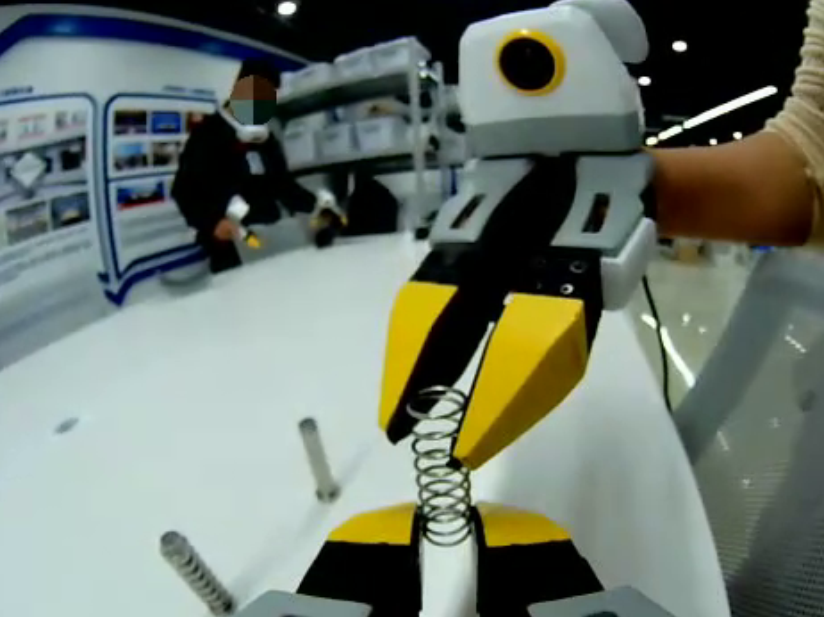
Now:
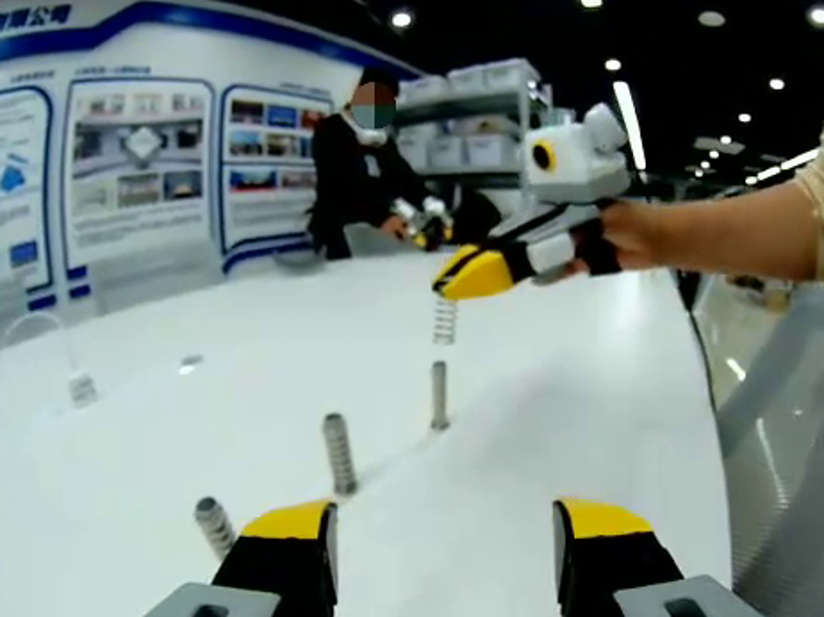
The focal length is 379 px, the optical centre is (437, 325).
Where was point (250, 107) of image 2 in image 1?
[133, 117]
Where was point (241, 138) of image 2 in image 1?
[126, 150]
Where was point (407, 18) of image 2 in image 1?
[293, 6]
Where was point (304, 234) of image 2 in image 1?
[194, 245]
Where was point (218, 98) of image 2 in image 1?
[100, 111]
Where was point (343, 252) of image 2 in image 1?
[232, 261]
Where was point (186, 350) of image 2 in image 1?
[64, 412]
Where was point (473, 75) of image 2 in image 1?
[361, 58]
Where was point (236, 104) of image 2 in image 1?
[119, 115]
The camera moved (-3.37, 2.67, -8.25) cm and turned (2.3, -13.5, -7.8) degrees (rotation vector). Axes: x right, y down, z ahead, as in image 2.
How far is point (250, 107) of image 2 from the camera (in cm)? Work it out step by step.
Same point in image 1: (133, 117)
Lens distortion: too large to triangulate
Depth ≈ 189.9 cm
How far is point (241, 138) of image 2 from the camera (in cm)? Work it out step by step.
Same point in image 1: (126, 150)
Lens distortion: too large to triangulate
Depth ≈ 192.0 cm
